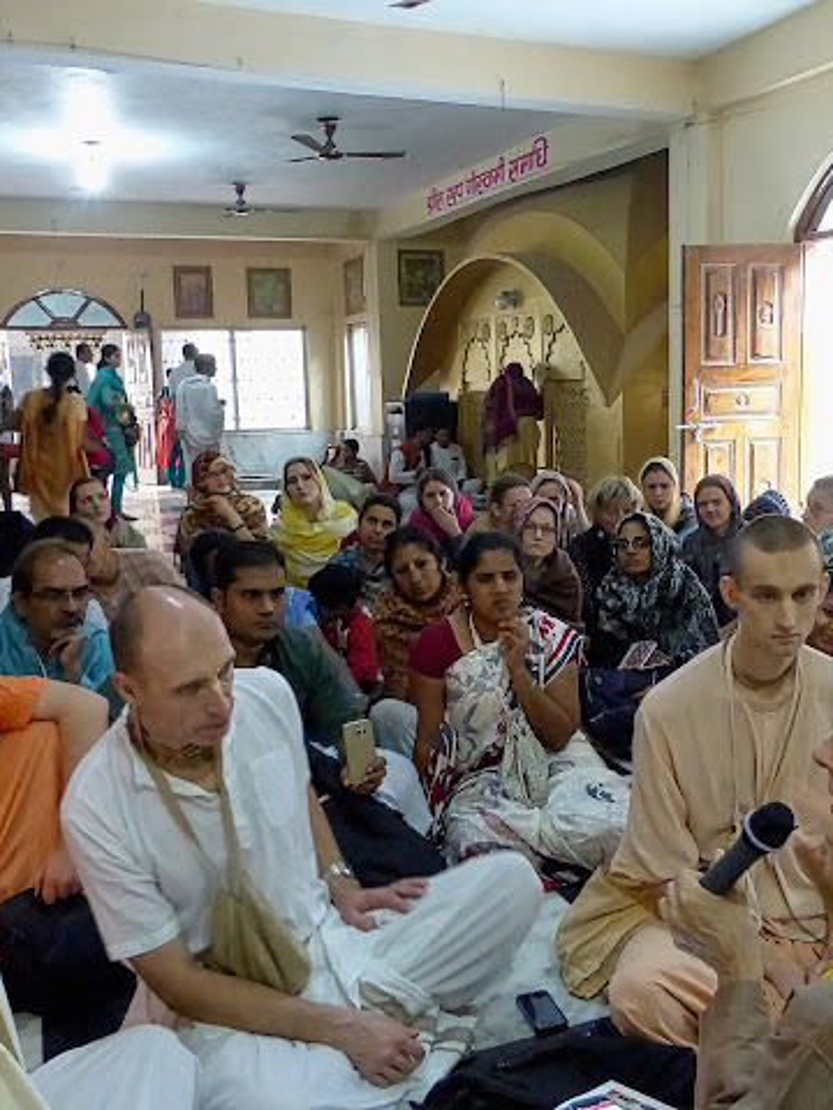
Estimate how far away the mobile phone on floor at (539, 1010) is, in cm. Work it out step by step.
Edge pixels: (529, 991), (554, 1034)
Physical size ≈ 12.0 cm
Size in pixels = sqrt((554 - 529)^2 + (1034 - 991)^2) = 50 px
Focal length ≈ 1050 px
Distance = focal length * physical size / size in pixels = 1050 * 12.0 / 50 = 252.0 cm
